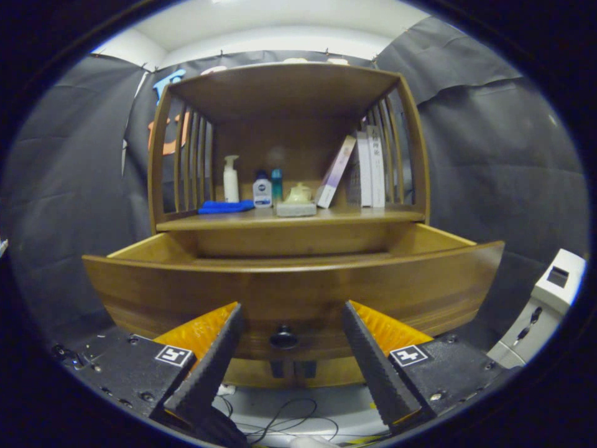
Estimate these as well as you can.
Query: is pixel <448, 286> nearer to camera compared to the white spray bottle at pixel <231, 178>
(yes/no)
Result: yes
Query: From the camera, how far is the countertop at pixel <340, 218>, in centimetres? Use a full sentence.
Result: Along the camera's viewing axis, the countertop at pixel <340, 218> is 34.2 cm out.
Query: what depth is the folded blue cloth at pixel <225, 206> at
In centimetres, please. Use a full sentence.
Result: From the viewpoint of this photo, the folded blue cloth at pixel <225, 206> is 53.8 cm away.
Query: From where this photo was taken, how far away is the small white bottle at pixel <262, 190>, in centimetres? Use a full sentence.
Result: The z-distance from the camera to the small white bottle at pixel <262, 190> is 64.0 cm.
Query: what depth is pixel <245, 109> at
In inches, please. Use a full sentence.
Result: From the lens, pixel <245, 109> is about 20.5 in away.
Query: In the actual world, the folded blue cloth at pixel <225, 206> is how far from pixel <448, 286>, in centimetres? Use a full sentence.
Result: distance from the folded blue cloth at pixel <225, 206> to pixel <448, 286> is roughly 54.5 cm
